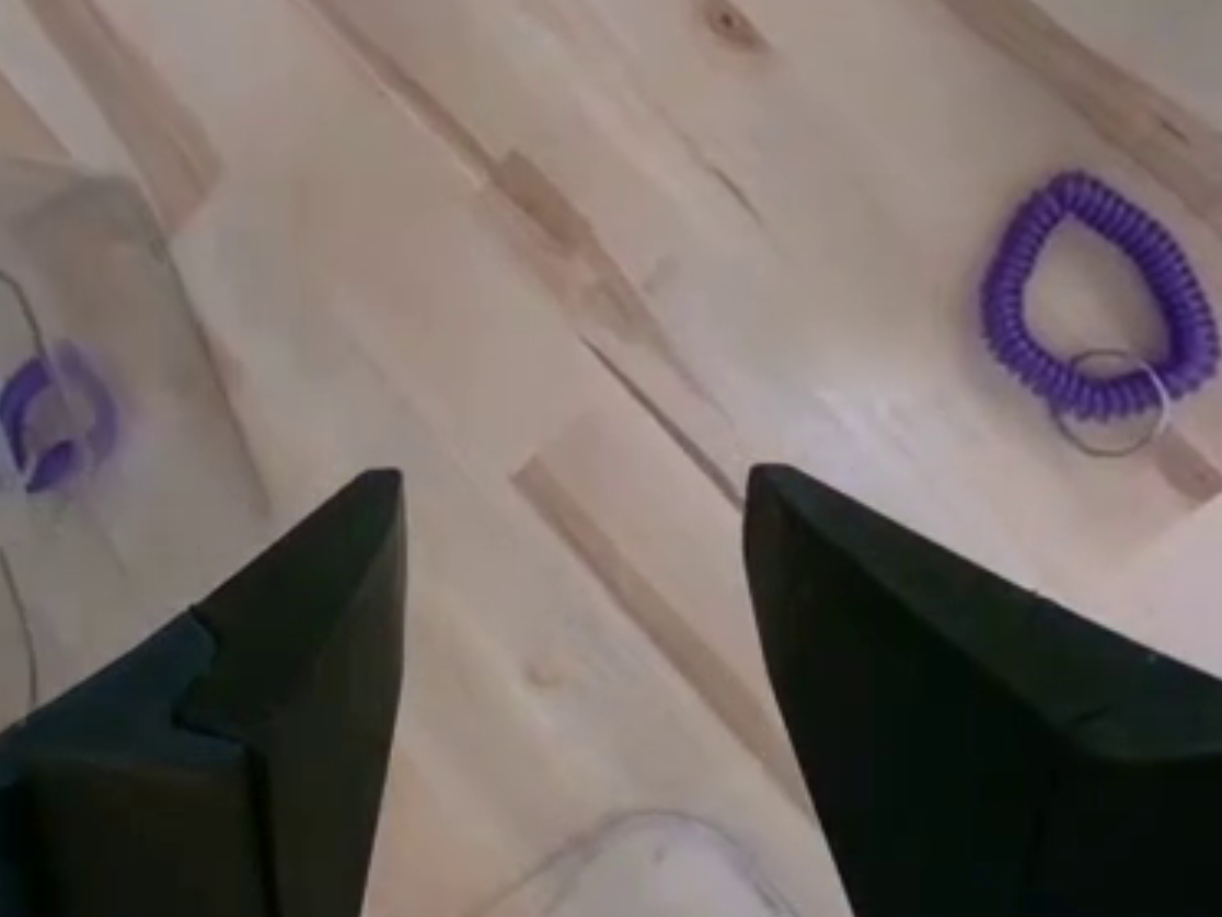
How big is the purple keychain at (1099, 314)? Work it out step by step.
Actual size ≈ 5.2 cm
Endpoints: (1009, 224), (1181, 396)
Size in pixels = √((1181 - 1009)² + (396 - 224)²) = 243 px
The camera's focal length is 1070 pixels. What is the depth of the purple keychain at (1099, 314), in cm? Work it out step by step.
Distance = focal length · actual size / size in pixels = 1070 · 5.2 / 243 = 22.9 cm
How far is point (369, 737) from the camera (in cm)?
8.6
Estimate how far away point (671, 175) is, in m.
0.275
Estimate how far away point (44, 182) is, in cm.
36.1
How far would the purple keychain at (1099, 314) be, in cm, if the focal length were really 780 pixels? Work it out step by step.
Distance = focal length · actual size / size in pixels = 780 · 5.2 / 243 = 16.7 cm
